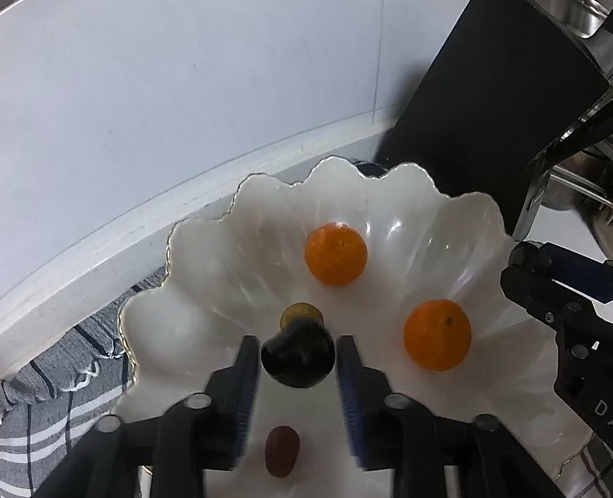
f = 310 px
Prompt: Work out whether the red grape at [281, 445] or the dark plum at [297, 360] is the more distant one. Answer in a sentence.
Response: My answer is the red grape.

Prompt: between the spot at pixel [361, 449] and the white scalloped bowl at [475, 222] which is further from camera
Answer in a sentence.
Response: My answer is the white scalloped bowl at [475, 222].

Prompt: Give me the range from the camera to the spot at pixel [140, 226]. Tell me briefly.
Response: Looks like 217 millimetres.

